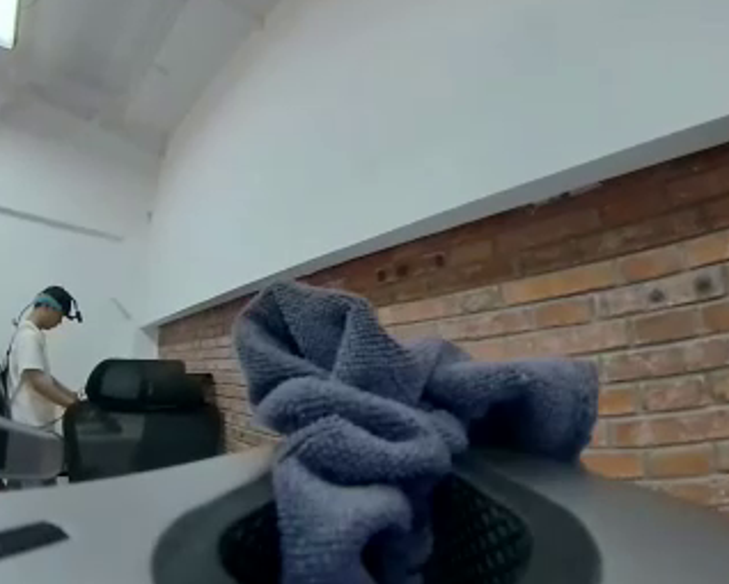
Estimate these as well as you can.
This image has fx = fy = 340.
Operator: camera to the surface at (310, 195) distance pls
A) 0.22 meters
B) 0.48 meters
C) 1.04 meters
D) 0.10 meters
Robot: C
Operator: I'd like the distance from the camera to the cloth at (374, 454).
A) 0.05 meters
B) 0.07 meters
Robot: B
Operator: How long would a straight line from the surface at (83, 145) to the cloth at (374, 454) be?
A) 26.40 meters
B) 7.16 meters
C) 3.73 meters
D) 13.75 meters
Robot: C
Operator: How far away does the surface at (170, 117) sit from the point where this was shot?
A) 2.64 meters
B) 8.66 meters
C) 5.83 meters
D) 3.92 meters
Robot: A
